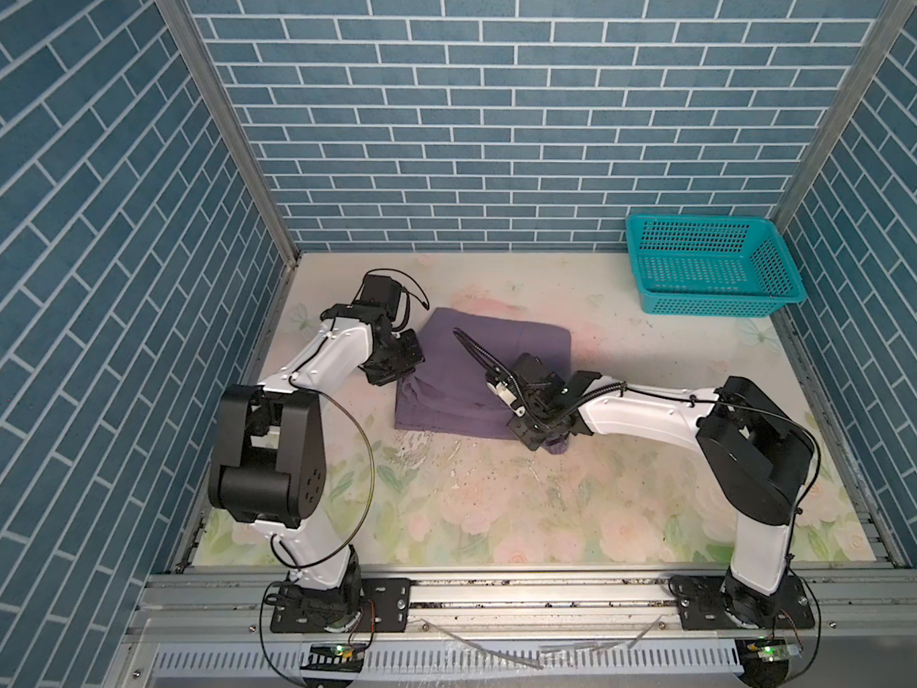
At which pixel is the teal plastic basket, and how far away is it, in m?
(707, 250), 1.228 m
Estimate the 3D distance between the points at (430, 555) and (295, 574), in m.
0.258
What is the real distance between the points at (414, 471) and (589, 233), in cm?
69.0
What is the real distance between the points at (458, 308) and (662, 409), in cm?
65.1
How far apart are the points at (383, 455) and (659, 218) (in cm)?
80.2
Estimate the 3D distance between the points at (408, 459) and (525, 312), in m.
0.406
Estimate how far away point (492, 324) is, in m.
1.135
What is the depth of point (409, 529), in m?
0.827
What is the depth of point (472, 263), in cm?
122.6
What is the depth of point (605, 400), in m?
0.622
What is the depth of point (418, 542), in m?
0.812
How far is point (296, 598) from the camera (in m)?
0.655
